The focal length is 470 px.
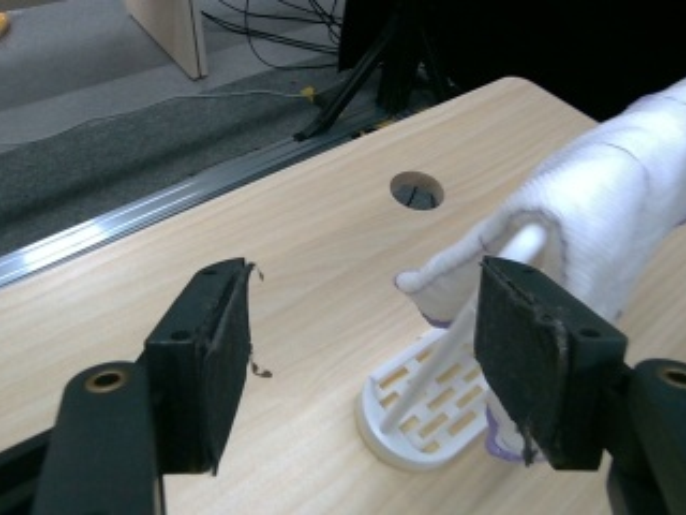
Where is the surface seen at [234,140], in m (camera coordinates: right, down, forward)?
(-0.330, -0.356, 1.406)

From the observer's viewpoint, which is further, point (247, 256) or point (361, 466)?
point (247, 256)

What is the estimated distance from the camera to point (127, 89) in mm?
1514

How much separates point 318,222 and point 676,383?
32.7 centimetres

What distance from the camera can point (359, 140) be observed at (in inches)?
17.84

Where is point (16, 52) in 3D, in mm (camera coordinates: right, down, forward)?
(-1144, -717, 1578)

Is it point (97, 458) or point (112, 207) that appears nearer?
point (97, 458)

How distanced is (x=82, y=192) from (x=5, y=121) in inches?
16.52

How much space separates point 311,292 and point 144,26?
181.0 cm

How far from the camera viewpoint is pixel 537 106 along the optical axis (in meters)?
0.527

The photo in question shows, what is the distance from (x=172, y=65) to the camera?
5.322 feet

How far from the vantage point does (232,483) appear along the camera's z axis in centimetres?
25.4

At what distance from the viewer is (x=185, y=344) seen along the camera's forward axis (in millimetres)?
68

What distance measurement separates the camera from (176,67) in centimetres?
161.8

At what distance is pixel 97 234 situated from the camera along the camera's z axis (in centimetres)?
111.6

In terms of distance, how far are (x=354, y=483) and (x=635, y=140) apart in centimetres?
21.8

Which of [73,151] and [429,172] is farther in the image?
[73,151]

